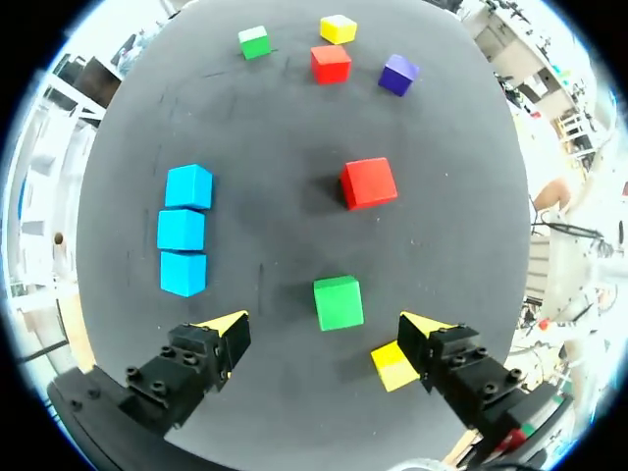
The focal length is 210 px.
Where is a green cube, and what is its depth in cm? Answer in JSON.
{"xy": [337, 294], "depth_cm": 13.0}
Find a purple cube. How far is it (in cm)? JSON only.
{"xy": [399, 73], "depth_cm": 13.5}
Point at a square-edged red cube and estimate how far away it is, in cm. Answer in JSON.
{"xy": [367, 181], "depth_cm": 13.1}
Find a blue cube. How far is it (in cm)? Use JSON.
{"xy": [188, 183], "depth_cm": 12.4}
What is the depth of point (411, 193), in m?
0.163
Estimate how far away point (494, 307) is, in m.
0.168
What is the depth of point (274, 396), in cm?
15.4
